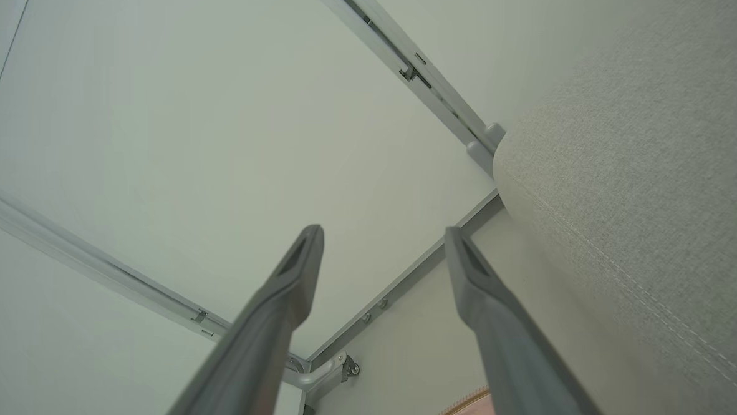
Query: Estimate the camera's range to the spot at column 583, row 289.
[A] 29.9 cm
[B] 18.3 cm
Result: A
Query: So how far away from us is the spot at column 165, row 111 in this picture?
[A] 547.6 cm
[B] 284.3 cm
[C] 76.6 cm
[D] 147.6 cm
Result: C
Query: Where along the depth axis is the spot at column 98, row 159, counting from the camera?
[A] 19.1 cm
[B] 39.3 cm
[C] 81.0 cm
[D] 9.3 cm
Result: C
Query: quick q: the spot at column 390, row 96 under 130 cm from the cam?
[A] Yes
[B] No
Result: A
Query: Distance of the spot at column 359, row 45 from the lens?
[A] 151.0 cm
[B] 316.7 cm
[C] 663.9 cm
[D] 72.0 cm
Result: D
